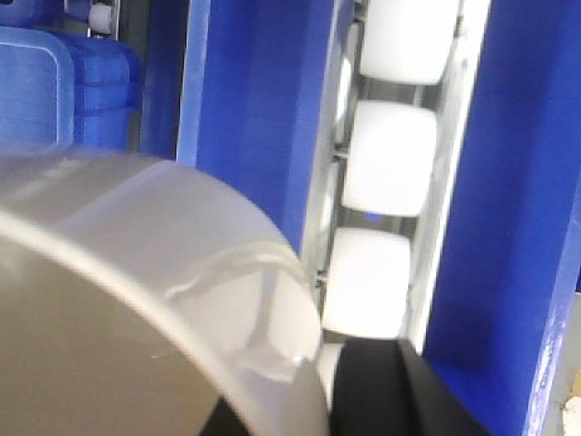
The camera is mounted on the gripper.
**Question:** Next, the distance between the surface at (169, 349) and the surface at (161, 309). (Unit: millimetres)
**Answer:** 81 mm.

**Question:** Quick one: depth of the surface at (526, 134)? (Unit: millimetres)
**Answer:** 610 mm.

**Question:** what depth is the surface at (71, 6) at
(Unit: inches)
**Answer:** 25.3 in.

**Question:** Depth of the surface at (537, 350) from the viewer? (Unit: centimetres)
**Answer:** 50.4 cm.

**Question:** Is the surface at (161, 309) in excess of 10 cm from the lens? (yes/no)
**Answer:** No.

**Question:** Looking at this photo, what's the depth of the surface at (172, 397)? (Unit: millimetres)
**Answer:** 147 mm.

